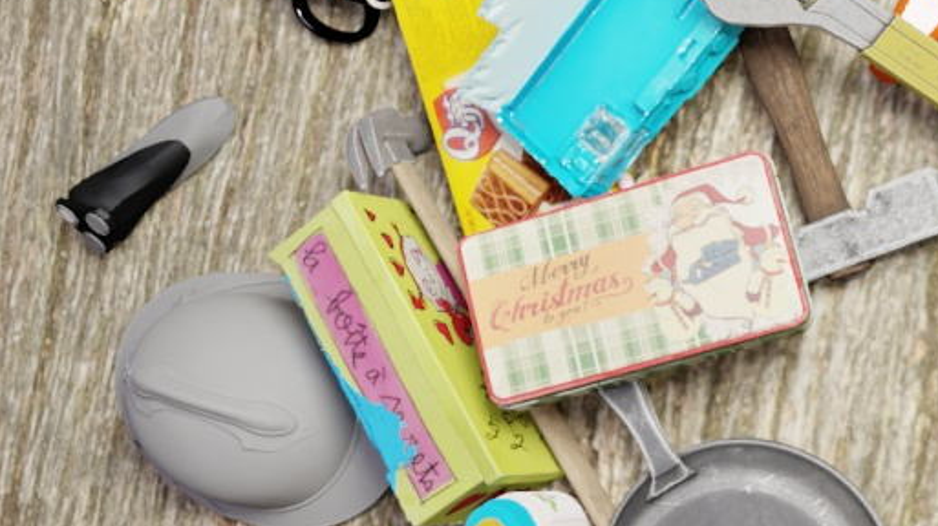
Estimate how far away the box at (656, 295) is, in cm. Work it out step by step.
Opposite edges: (474, 331), (793, 236)
Real span across the line of sight ≈ 20.4 cm
Apparent span = √((793 - 474)² + (331 - 236)²) = 333 px
Focal length ≈ 1680 px
Depth = focal length × real span / apparent span = 1680 × 20.4 / 333 = 102.9 cm
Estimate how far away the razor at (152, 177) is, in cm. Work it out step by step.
Opposite edges: (77, 231), (230, 106)
Real span across the line of sight ≈ 15.1 cm
Apparent span = √((230 - 77)² + (231 - 106)²) = 198 px
Depth = focal length × real span / apparent span = 1680 × 15.1 / 198 = 128.1 cm
